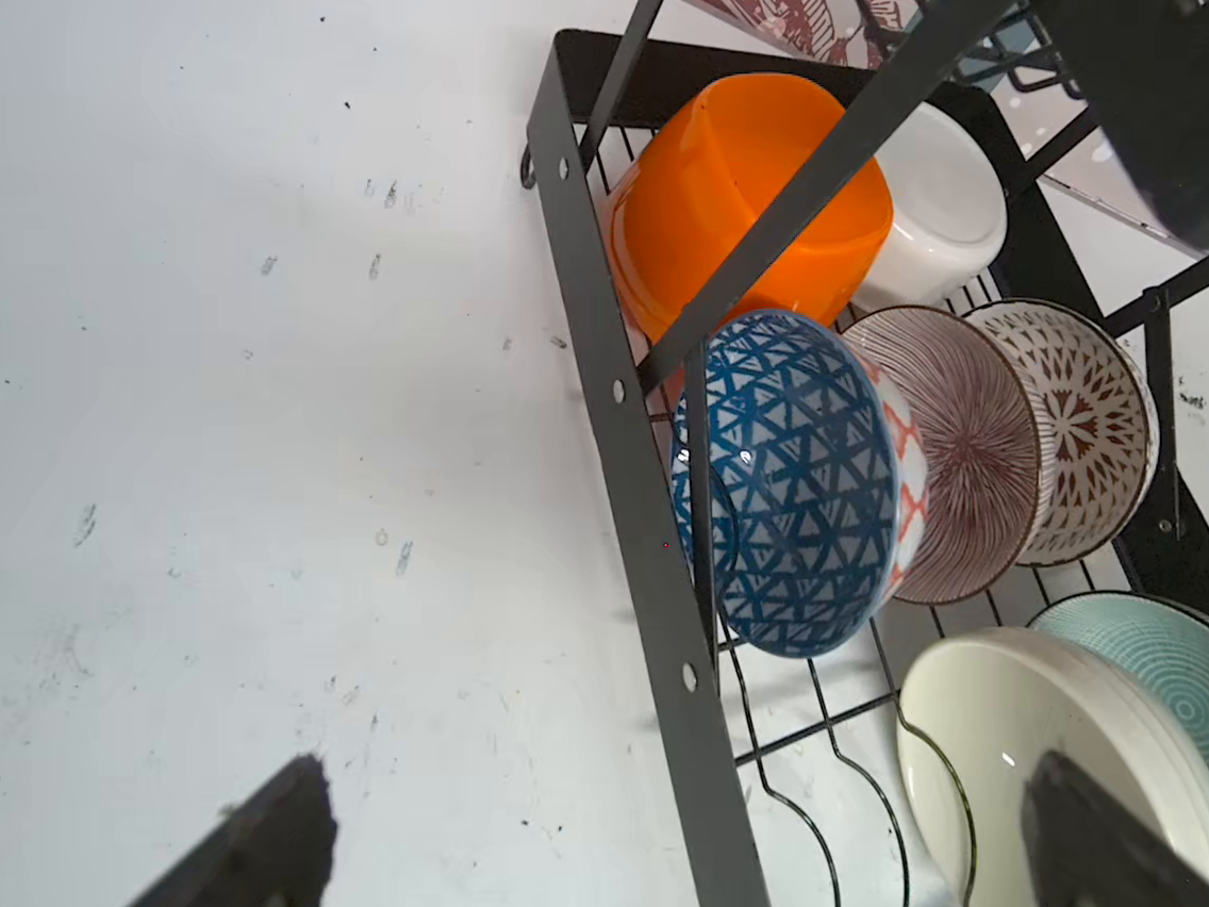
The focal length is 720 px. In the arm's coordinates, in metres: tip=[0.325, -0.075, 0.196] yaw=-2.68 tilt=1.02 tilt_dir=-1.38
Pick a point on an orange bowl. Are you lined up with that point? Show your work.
Orange bowl: pixel (738, 141)
Where the gripper would land if it went straight down: (450, 795)
Error right in the picture ≈ 0.065 m
Error up in the picture ≈ 0.207 m
Picture right, in the arm's axes = (cos(yaw), sin(yaw)) = (cos(-2.68), sin(-2.68)) = (-0.895, -0.445)
Picture up, in the arm's axes = (-sin(yaw), cos(yaw)) = (0.445, -0.895)
Move = error right × picture right + error up × picture up = 0.065 × (-0.895, -0.445) + 0.207 × (0.445, -0.895) = (0.034, -0.214) m
Target = tip + move = (0.325, -0.075) + (0.034, -0.214) = (0.359, -0.289) m
Length of the move = √(0.034² + (-0.214)²) = 0.217 m
Lined up (within 0.02 m)? 0.217 ≥ 0.02, so no
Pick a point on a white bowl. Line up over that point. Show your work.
White bowl: pixel (944, 243)
Where the gripper would land if it went straight down: (450, 795)
Error right in the picture ≈ 0.188 m
Error up in the picture ≈ 0.214 m
Picture right, in the arm's axes = (cos(yaw), sin(yaw)) = (cos(-2.68), sin(-2.68)) = (-0.895, -0.445)
Picture up, in the arm's axes = (-sin(yaw), cos(yaw)) = (0.445, -0.895)
Move = error right × picture right + error up × picture up = 0.188 × (-0.895, -0.445) + 0.214 × (0.445, -0.895) = (-0.073, -0.275) m
Target = tip + move = (0.325, -0.075) + (-0.073, -0.275) = (0.252, -0.350) m
Length of the move = √((-0.073)² + (-0.275)²) = 0.285 m
Already lined up (within 0.02 m)? 0.285 ≥ 0.02, so no
